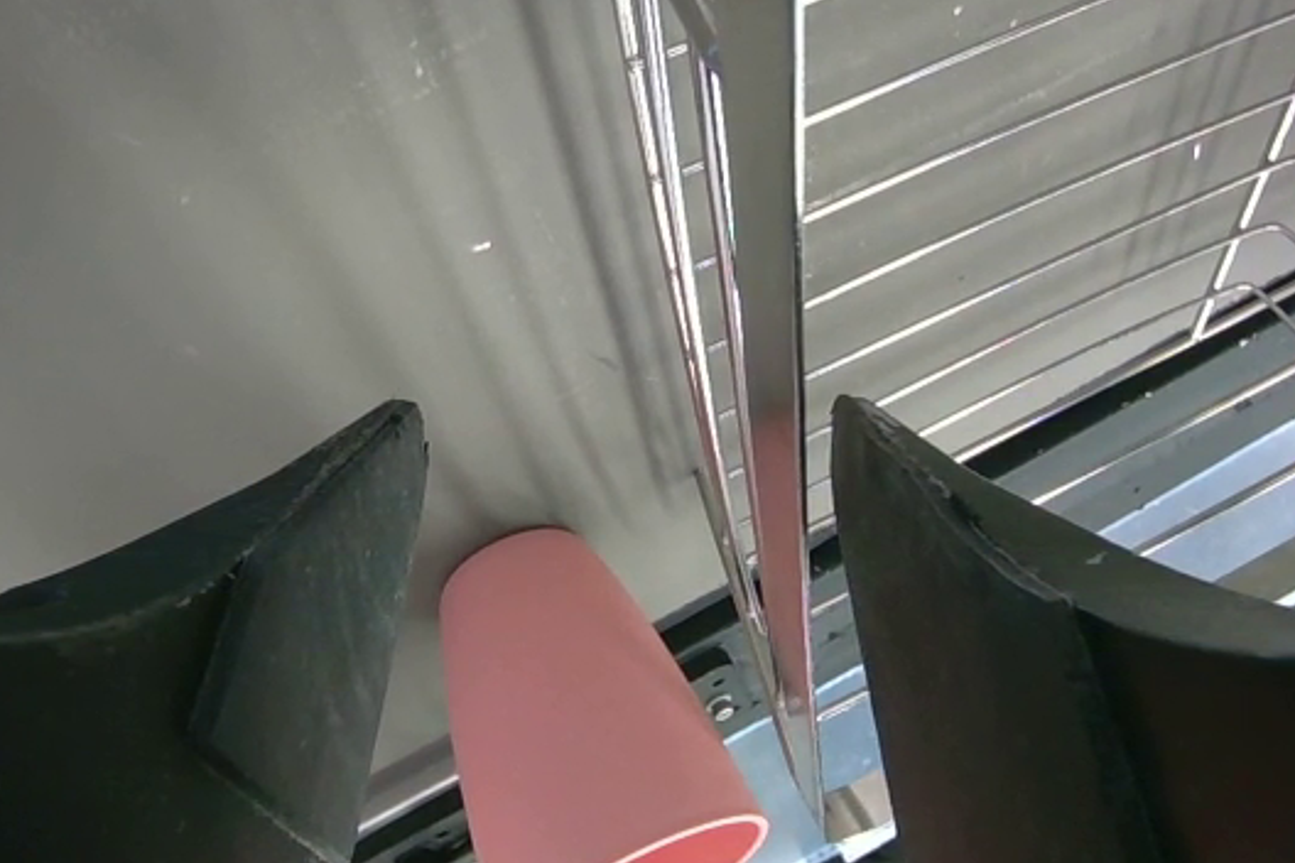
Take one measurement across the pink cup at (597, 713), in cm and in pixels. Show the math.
Actual span ~ 7.0 cm
Endpoints: (454, 747), (693, 692)
Apparent span = sqrt((693 - 454)**2 + (747 - 692)**2) = 245 px
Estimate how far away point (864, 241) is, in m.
0.282
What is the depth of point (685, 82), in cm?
21.8
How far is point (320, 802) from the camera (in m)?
0.101
